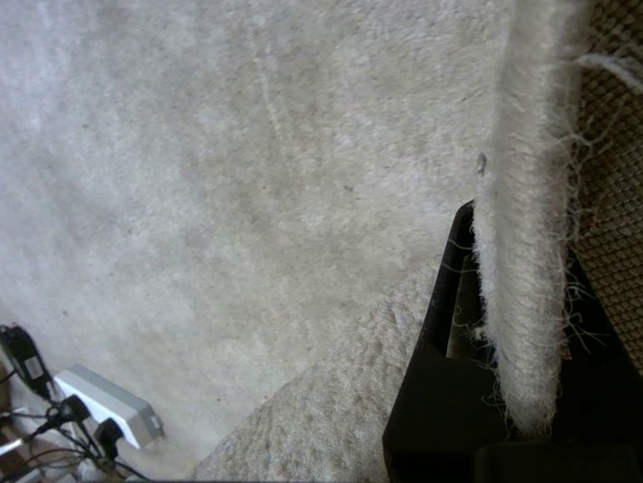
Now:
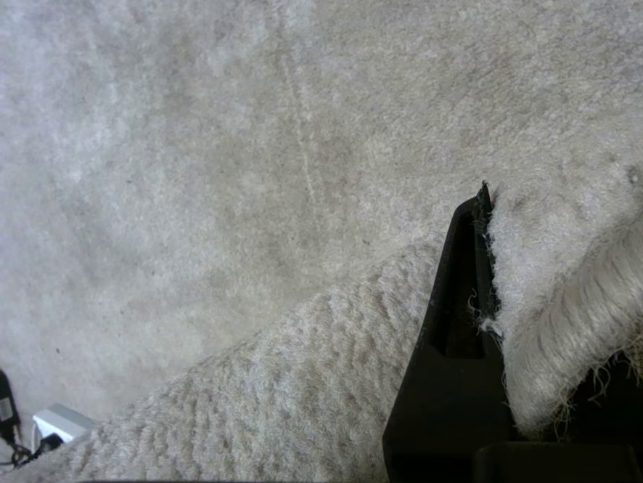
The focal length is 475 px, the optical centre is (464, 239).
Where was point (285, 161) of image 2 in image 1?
[242, 87]
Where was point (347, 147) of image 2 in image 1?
[312, 60]
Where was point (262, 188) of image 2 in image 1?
[222, 125]
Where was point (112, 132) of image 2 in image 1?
[55, 66]
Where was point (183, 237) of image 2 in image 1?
[150, 190]
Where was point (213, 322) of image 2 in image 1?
[197, 285]
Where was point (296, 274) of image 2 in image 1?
[274, 231]
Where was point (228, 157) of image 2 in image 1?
[178, 88]
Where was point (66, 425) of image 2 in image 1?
[87, 388]
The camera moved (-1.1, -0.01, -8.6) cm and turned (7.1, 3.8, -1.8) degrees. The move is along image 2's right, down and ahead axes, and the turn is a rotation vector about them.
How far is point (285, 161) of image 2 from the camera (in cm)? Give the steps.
Match in image 1: (242, 87)
Lens distortion: small
With the camera's turn undone = (242, 87) rotated by (-7.1, -3.8, 1.8) degrees = (214, 139)
Shift in x = 214 − 285 = -71 px
Pixels from centre = 214 − 464 = -250 px
Depth = (focal length × move right − pixels from centre × move ahead) / shift = (475 × (-1.1) − (-250) × (-8.6)) / (-71) = (-522.5 − 2150) / (-71) = -2672.5 / (-71) = 37.6 cm
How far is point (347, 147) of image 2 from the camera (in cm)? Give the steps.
Match in image 1: (312, 60)
Lens distortion: small
With the camera's turn undone = (312, 60) rotated by (-7.1, -3.8, 1.8) degrees = (288, 116)
Shift in x = 288 − 347 = -59 px
Pixels from centre = 288 − 464 = -176 px
Depth = (focal length × move right − pixels from centre × move ahead) / shift = (475 × (-1.1) − (-176) × (-8.6)) / (-59) = (-522.5 − 1513.6) / (-59) = -2036.1 / (-59) = 34.5 cm
